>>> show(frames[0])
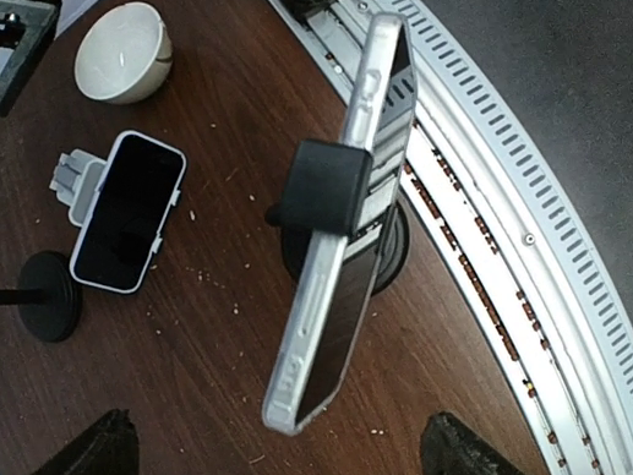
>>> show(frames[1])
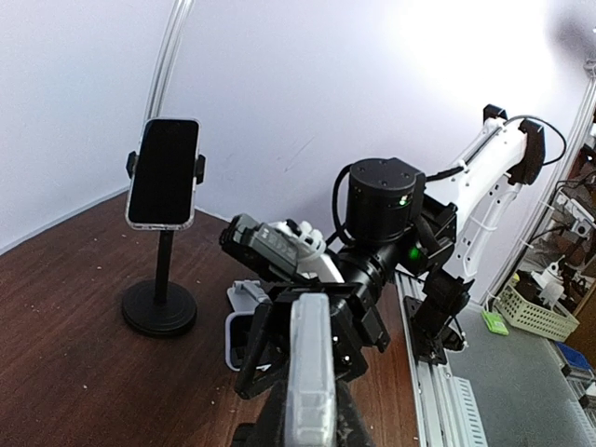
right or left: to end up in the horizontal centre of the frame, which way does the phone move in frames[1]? right
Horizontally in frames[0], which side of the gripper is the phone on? left
